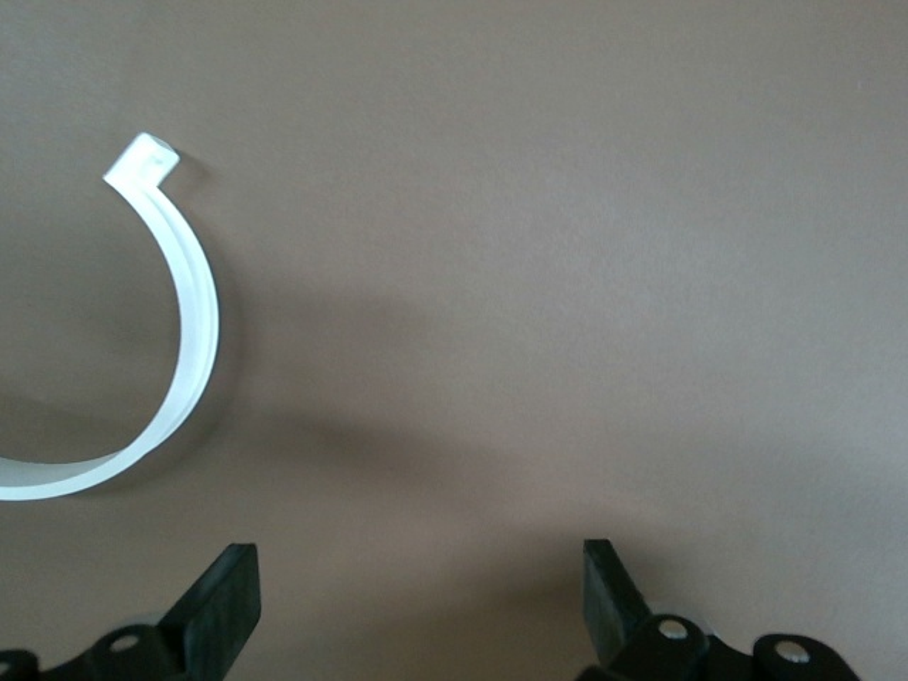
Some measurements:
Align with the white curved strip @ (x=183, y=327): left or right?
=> left
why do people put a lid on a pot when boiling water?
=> it traps heat so the water boils faster.
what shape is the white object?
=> a curved arc, like a hook
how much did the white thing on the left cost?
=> can't tell from the photo
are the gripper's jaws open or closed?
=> open
